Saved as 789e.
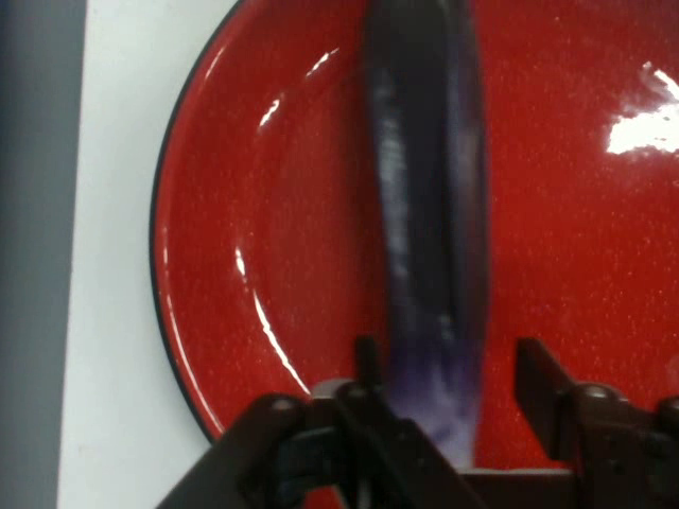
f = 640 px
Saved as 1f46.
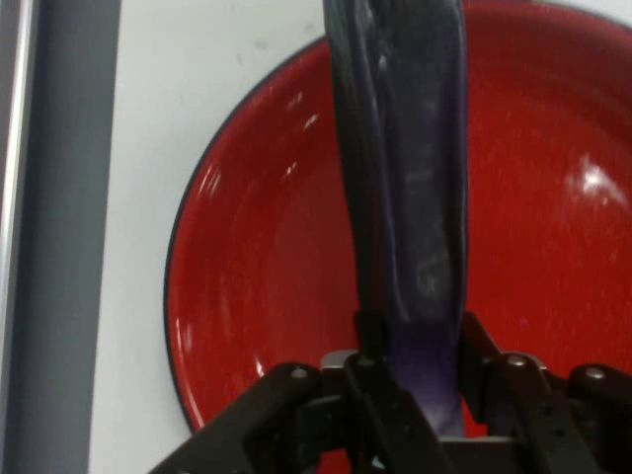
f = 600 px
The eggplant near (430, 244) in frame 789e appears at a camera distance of 22.3 cm.
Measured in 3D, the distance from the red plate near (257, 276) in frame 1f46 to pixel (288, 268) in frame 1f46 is 1.5 cm.
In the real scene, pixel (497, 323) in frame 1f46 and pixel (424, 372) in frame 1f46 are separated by 9.9 cm, point to point.
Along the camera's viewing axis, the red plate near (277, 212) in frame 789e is 25.4 cm out.
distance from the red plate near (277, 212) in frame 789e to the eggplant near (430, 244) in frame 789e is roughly 6.6 cm
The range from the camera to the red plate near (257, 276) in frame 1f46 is 27.7 cm.
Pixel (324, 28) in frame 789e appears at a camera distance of 24.9 cm.
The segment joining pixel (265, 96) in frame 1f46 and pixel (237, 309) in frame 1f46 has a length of 9.7 cm.
